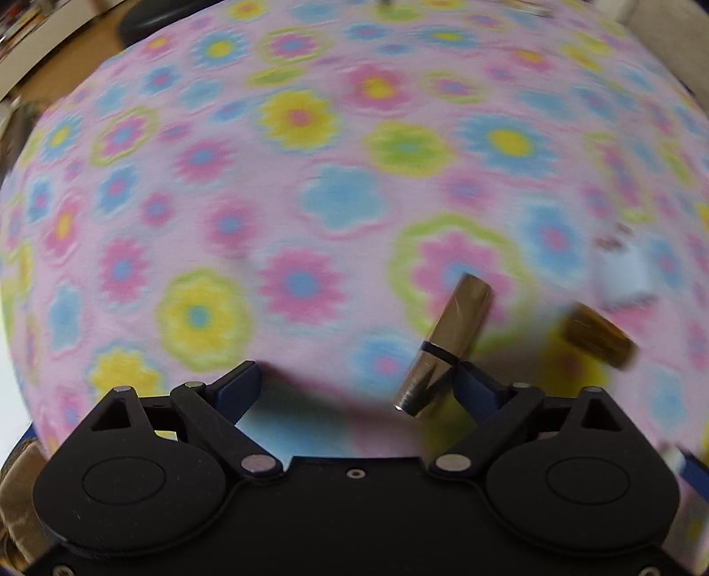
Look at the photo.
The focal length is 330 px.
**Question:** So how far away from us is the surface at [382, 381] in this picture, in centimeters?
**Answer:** 14.5

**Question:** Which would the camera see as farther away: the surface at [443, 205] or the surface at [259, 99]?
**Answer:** surface at [259, 99]

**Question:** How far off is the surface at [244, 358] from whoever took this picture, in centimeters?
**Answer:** 14.5

